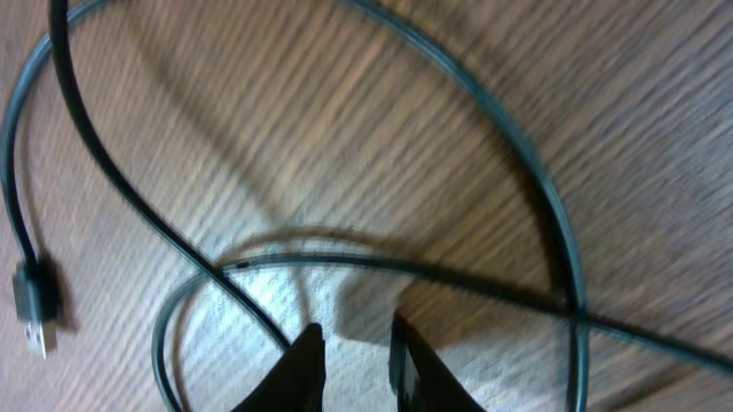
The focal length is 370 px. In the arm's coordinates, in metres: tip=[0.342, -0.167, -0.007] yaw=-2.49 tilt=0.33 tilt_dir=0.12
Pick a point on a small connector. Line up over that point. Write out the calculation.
Small connector: at (37, 291)
Spot straight below the gripper: (368, 327)
Gap right in the picture ≈ -0.125 m
Gap up in the picture ≈ -0.007 m (measured in the arm's xy plane; from this camera angle, the point appears above the landing spot)
Picture right, in the arm's axes = (cos(yaw), sin(yaw)) = (cos(-2.49), sin(-2.49)) = (-0.795, -0.606)
Picture up, in the arm's axes = (-sin(yaw), cos(yaw)) = (0.606, -0.795)
Move = gap right × picture right + gap up × picture up = -0.125 × (-0.795, -0.606) + (-0.007) × (0.606, -0.795) = (0.095, 0.081) m
New position = tip + move = (0.342, -0.167) + (0.095, 0.081) = (0.437, -0.086) m
Length of the move = √(0.095² + 0.081²) = 0.125 m
Lined up before the move (within 0.02 m)? 0.125 ≥ 0.02, so no
